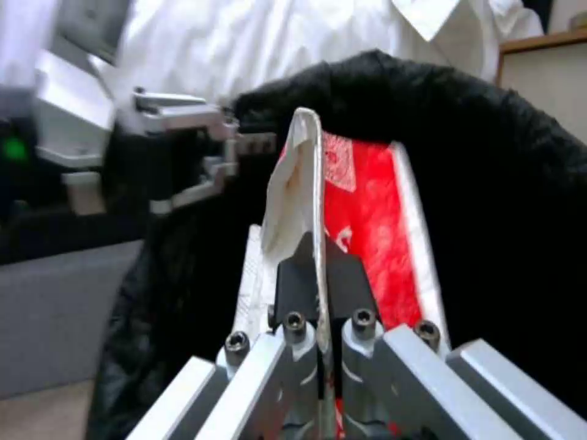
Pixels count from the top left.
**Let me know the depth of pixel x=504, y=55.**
0.653 m

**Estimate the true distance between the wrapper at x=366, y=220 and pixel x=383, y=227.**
0.009 m

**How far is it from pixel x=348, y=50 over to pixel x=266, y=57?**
0.156 m

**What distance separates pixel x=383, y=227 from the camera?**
0.161 m

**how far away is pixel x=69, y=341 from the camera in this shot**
0.510 m

